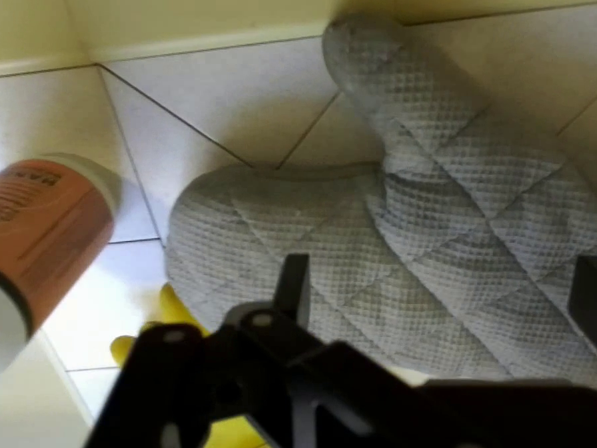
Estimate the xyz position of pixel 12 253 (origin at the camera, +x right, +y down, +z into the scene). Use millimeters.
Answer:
(-122, 12, 224)

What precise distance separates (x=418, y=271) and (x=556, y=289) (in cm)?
7.6

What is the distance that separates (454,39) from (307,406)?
0.678 ft

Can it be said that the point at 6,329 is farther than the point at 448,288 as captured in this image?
No

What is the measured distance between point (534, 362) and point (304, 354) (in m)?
0.241

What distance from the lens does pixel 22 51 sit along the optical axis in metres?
0.260

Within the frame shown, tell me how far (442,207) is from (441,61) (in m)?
0.071

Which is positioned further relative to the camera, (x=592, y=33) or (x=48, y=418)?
(x=48, y=418)

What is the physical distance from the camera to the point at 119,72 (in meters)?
0.265

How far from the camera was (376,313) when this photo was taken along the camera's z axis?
27.6 cm

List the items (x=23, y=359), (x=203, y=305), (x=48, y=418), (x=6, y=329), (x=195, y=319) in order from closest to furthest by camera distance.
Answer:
(x=6, y=329) → (x=203, y=305) → (x=195, y=319) → (x=23, y=359) → (x=48, y=418)

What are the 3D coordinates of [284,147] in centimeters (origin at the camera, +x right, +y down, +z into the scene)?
(-0.8, -4.3, 27.9)

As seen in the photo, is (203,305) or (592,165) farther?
(203,305)

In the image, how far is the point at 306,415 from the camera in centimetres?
9.7

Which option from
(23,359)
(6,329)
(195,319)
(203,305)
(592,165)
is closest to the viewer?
(6,329)

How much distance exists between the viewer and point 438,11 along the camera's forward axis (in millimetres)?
232

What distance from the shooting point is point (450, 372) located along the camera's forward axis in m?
0.301

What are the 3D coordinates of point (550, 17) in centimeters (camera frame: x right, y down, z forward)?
(12.3, -10.2, 22.8)

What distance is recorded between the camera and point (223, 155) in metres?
0.285

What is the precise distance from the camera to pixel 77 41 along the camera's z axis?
0.255m

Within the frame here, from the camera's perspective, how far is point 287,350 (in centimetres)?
10.4

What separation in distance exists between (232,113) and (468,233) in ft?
0.466
